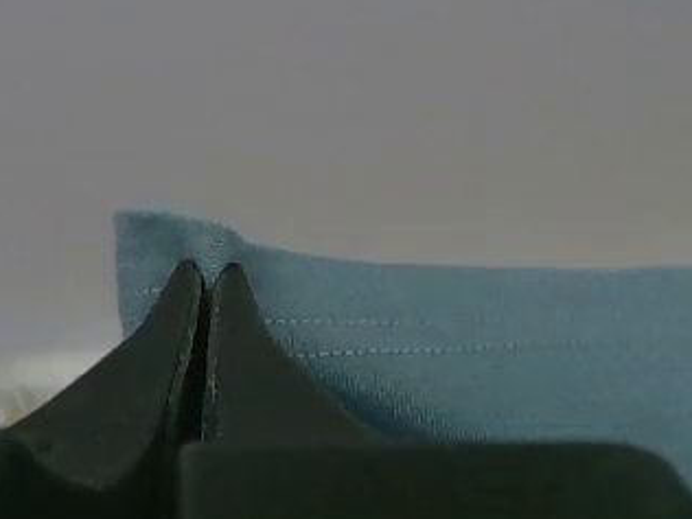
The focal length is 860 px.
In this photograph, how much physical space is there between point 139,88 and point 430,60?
5.71 inches

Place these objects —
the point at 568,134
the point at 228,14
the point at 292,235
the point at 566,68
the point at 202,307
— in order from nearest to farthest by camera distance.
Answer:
1. the point at 202,307
2. the point at 228,14
3. the point at 566,68
4. the point at 568,134
5. the point at 292,235

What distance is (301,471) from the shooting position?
0.03 m

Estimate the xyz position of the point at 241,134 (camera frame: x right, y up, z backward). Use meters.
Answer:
(-0.056, 0.066, -0.450)

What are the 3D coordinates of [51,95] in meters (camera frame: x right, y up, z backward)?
(-0.151, 0.084, -0.420)

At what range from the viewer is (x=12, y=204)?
486 millimetres

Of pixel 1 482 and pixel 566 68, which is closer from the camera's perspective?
pixel 1 482

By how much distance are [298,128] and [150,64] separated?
0.09 metres

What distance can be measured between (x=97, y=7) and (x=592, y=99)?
248 mm

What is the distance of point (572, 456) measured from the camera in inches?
1.39

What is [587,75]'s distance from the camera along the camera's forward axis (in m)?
0.43

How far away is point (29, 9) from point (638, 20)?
281 millimetres

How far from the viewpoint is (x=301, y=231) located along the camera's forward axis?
52.1 centimetres

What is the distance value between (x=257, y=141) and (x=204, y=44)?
0.07m

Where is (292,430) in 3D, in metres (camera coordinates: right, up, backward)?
(-0.005, -0.015, -0.080)

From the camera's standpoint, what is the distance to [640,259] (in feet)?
1.83

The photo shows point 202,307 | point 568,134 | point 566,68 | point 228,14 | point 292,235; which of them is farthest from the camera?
point 292,235

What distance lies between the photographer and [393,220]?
0.52 meters

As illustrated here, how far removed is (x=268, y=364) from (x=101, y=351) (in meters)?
0.56

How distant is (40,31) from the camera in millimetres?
387

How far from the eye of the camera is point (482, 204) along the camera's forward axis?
0.51 metres

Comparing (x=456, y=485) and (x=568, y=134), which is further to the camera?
(x=568, y=134)
